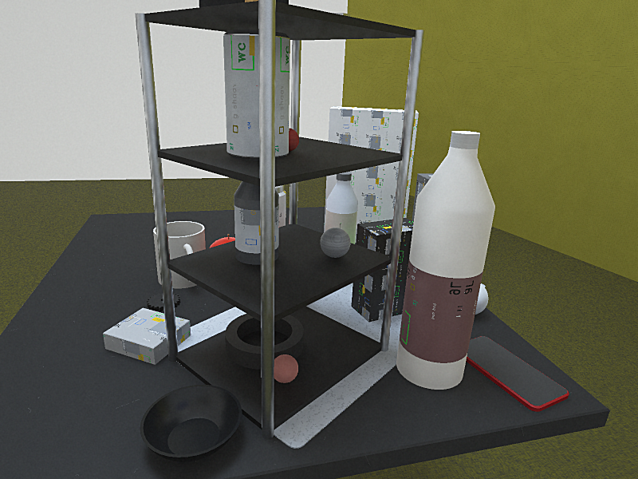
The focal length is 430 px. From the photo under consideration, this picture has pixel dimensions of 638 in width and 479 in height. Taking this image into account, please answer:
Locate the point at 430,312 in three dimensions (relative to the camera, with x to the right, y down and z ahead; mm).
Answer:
(132, 86, 513)

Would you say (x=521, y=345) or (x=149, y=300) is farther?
(x=149, y=300)

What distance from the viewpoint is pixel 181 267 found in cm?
51.8

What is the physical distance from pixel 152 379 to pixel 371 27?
476 mm

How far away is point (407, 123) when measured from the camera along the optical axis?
50.6 centimetres

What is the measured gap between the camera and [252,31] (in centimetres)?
40.3

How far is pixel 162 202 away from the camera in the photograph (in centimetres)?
50.1

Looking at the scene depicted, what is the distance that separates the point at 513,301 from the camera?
8.099ft

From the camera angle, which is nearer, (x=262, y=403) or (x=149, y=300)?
(x=262, y=403)

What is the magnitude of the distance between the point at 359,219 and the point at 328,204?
158mm

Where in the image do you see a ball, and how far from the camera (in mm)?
(335, 242), 541 mm

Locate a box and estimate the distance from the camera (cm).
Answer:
(144, 335), 58.4 cm

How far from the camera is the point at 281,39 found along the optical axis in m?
0.414

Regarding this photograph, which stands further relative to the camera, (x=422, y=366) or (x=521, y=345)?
(x=521, y=345)

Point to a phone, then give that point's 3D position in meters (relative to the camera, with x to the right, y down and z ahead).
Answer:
(514,375), at (0.256, 0.178, 0.567)

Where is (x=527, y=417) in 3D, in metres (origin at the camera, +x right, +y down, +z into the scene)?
(0.244, 0.209, 0.508)

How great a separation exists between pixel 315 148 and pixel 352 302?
296 mm

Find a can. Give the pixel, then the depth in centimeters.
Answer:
(248, 93), 42.0 centimeters

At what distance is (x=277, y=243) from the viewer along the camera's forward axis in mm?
544

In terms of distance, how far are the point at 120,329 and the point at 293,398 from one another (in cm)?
26.6

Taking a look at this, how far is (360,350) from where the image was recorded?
1.987 ft
